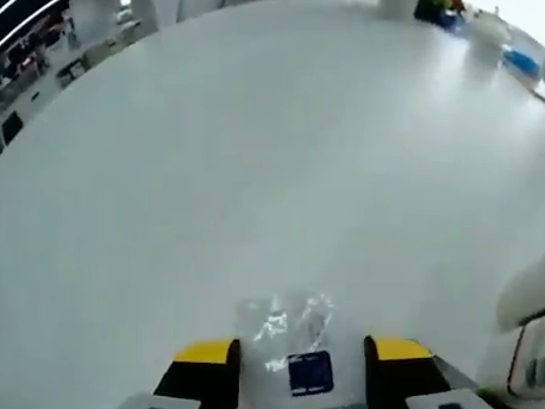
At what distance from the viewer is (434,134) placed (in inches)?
8.05

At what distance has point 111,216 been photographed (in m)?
0.18

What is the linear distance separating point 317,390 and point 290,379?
15 millimetres

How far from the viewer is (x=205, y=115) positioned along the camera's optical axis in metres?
0.24

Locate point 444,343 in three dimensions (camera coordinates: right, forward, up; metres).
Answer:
(0.097, 0.102, -0.077)

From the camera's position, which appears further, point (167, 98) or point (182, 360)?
point (167, 98)

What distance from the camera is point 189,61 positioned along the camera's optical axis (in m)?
0.36

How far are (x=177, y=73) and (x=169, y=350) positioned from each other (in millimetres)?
375

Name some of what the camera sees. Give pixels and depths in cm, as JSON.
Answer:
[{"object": "dark blue label", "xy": [308, 370], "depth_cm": 10.7}, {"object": "white table", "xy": [245, 153], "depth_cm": 20.2}]

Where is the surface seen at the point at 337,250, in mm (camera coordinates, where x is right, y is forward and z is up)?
(39, 145, -27)

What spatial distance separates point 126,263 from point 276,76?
0.26 m

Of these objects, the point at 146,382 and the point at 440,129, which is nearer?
the point at 146,382

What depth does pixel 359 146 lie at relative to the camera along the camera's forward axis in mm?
197

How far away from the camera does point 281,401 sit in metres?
0.10

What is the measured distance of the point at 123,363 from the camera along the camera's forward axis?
0.11m

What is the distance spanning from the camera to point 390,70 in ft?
0.96

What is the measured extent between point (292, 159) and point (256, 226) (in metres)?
0.06

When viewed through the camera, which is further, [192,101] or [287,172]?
[192,101]
